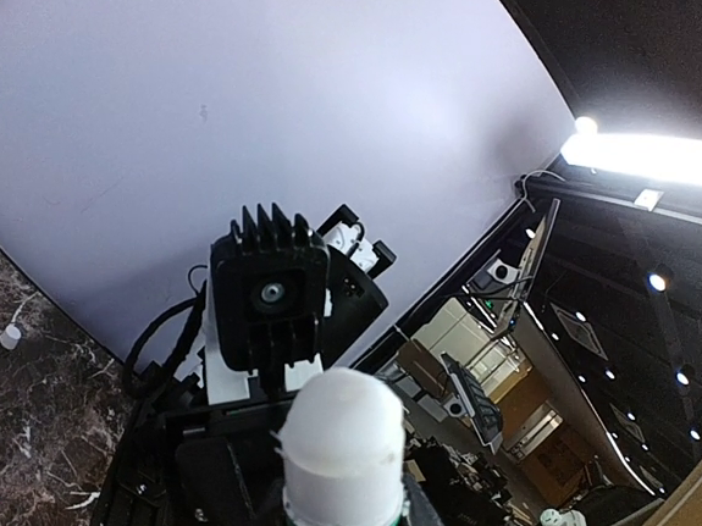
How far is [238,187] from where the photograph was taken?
65.1cm

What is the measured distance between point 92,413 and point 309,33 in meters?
0.658

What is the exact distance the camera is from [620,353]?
13.367 ft

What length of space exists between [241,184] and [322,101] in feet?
0.620

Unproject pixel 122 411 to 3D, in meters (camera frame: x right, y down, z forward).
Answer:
(-0.331, 0.217, 0.521)

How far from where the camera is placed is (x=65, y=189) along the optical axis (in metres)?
0.586

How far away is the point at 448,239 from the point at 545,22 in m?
2.163

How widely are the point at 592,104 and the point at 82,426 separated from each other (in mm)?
2856

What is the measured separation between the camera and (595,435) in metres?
4.869

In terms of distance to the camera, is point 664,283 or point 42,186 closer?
point 42,186

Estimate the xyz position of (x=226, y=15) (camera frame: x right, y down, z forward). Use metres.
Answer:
(-0.197, -0.402, 0.576)

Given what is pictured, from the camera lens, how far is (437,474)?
3.165 m

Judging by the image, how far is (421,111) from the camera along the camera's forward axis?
26.85 inches

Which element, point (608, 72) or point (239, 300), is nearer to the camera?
point (239, 300)

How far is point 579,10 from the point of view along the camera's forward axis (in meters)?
1.773

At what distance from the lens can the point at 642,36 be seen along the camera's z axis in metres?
1.549

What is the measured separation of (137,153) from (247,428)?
595 millimetres

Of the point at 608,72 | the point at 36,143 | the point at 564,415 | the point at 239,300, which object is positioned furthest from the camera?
the point at 564,415

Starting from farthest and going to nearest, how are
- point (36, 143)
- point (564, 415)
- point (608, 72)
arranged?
point (564, 415) > point (608, 72) > point (36, 143)

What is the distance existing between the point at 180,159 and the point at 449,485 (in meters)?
3.257

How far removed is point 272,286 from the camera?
13.1 cm

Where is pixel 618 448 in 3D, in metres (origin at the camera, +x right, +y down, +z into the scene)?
(3.780, 2.561, 4.659)

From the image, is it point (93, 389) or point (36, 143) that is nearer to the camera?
point (93, 389)
